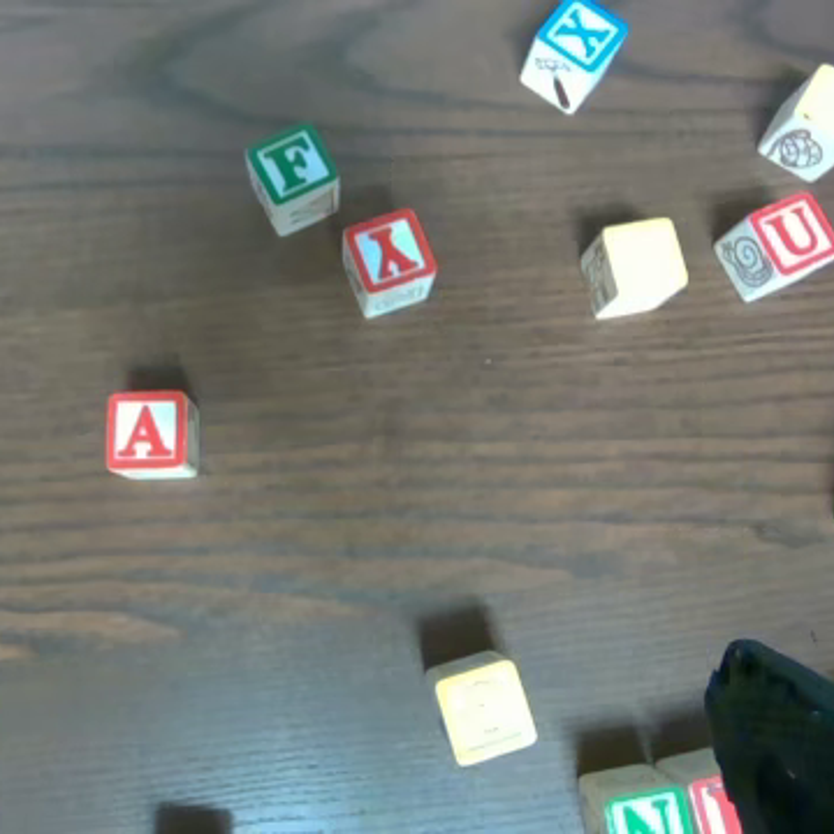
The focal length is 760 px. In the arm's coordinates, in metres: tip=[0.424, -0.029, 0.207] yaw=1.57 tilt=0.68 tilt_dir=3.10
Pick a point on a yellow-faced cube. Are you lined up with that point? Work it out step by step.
Yellow-faced cube: at (478, 682)
Where the gripper would land, going straight down: (321, 618)
Gap right in the picture ≈ 0.056 m
Gap up in the picture ≈ -0.022 m
Picture right, in the arm's axes = (cos(yaw), sin(yaw)) = (cos(1.57), sin(1.57)) = (0.001, 1.000)
Picture up, in the arm's axes = (-sin(yaw), cos(yaw)) = (-1.000, 0.001)
Move = gap right × picture right + gap up × picture up = 0.056 × (0.001, 1.000) + (-0.022) × (-1.000, 0.001) = (0.022, 0.056) m
Target = tip + move = (0.424, -0.029) + (0.022, 0.056) = (0.446, 0.027) m
Length of the move = √(0.022² + 0.056²) = 0.060 m
Lined up (within 0.02 m)? 0.060 ≥ 0.02, so no
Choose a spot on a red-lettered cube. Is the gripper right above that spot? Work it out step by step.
Red-lettered cube: at (154, 429)
Where the gripper would land, going straight down: (321, 618)
Gap right in the picture ≈ -0.065 m
Gap up in the picture ≈ 0.070 m
Picture right, in the arm's axes = (cos(yaw), sin(yaw)) = (cos(1.57), sin(1.57)) = (0.001, 1.000)
Picture up, in the arm's axes = (-sin(yaw), cos(yaw)) = (-1.000, 0.001)
Move = gap right × picture right + gap up × picture up = -0.065 × (0.001, 1.000) + 0.070 × (-1.000, 0.001) = (-0.070, -0.065) m
Target = tip + move = (0.424, -0.029) + (-0.070, -0.065) = (0.354, -0.094) m
Length of the move = √((-0.070)² + (-0.065)²) = 0.096 m
Lined up (within 0.02 m)? 0.096 ≥ 0.02, so no
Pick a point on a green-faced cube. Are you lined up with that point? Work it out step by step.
Green-faced cube: at (293, 170)
Where the gripper would land, going straight down: (321, 618)
Gap right in the picture ≈ -0.015 m
Gap up in the picture ≈ 0.178 m
Picture right, in the arm's axes = (cos(yaw), sin(yaw)) = (cos(1.57), sin(1.57)) = (0.001, 1.000)
Picture up, in the arm's axes = (-sin(yaw), cos(yaw)) = (-1.000, 0.001)
Move = gap right × picture right + gap up × picture up = -0.015 × (0.001, 1.000) + 0.178 × (-1.000, 0.001) = (-0.178, -0.015) m
Target = tip + move = (0.424, -0.029) + (-0.178, -0.015) = (0.246, -0.044) m
Length of the move = √((-0.178)² + (-0.015)²) = 0.179 m
Lined up (within 0.02 m)? 0.179 ≥ 0.02, so no
